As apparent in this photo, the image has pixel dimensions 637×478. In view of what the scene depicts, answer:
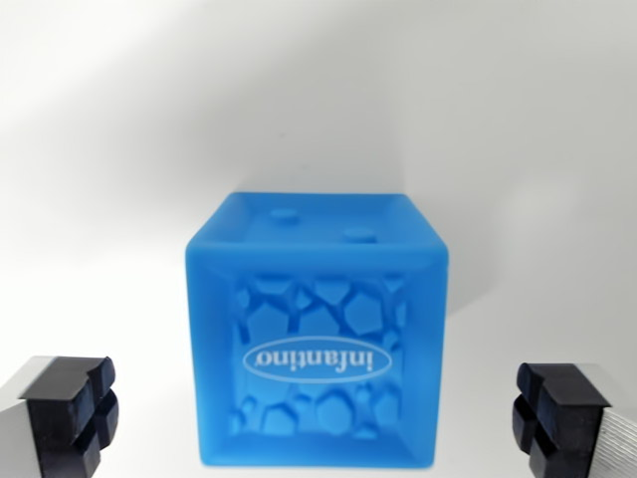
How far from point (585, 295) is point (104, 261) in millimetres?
151

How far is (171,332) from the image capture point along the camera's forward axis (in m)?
0.164

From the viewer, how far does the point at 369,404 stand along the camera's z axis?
0.113 meters

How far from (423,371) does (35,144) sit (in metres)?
0.125

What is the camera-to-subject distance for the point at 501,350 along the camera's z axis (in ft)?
0.542

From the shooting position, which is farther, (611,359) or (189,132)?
(611,359)

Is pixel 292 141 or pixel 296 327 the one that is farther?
pixel 292 141

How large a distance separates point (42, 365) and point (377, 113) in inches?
4.06

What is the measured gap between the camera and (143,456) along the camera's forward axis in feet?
0.585

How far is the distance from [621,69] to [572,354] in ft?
0.289

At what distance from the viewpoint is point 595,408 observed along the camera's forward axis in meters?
0.089

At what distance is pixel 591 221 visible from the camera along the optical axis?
0.152 meters

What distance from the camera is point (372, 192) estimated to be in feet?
0.493

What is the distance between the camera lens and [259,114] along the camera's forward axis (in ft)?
0.472

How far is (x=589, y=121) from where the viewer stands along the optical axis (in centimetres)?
14.4

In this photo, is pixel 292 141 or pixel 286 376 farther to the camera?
pixel 292 141

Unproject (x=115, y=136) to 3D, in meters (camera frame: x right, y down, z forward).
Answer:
(-0.061, -0.030, 0.146)

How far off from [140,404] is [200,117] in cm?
9.9

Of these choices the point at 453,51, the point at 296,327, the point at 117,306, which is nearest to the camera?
the point at 296,327

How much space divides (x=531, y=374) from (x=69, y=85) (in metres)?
0.139

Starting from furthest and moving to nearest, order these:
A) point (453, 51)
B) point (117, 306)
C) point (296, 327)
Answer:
point (117, 306) → point (453, 51) → point (296, 327)

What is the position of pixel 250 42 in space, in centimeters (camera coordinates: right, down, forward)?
(-2.1, -5.4, 13.9)

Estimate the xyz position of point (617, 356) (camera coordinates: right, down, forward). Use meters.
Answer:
(0.095, 0.038, 0.166)
